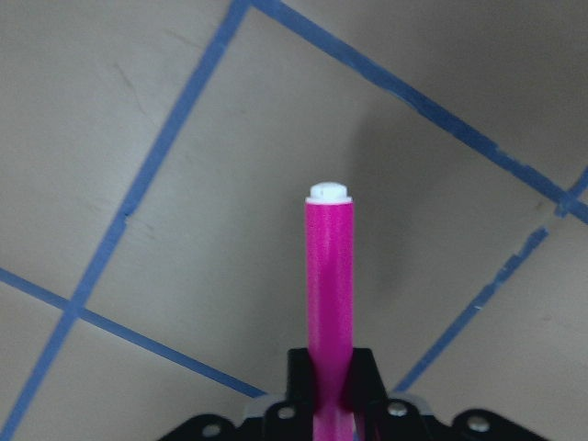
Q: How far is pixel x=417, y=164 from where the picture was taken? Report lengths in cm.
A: 26.8 cm
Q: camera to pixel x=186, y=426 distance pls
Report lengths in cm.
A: 10.6 cm
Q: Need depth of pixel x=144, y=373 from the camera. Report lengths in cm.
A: 32.3 cm
